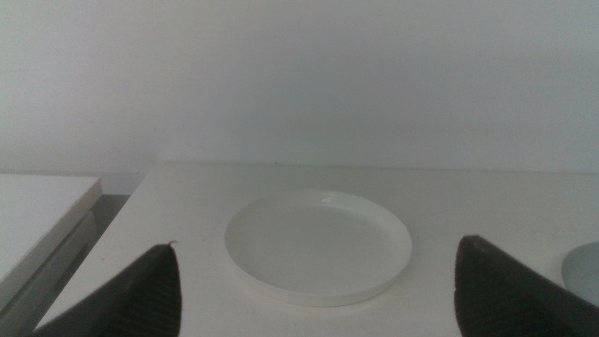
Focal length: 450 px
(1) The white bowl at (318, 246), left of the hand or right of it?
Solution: right
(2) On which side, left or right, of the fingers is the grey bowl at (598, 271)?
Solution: right
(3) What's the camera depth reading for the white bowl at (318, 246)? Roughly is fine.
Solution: 475 millimetres
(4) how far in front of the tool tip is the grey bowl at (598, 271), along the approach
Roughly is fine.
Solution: 272 millimetres
